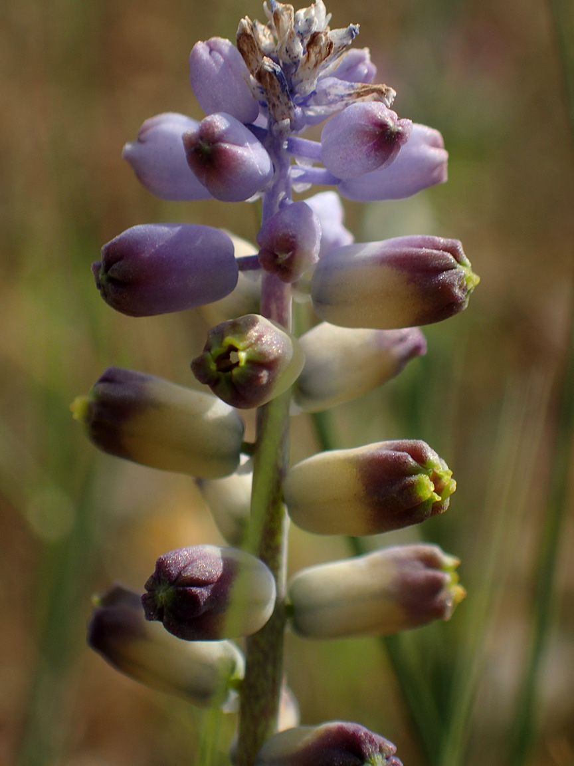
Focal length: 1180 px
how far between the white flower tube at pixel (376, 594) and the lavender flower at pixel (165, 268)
21 millimetres.
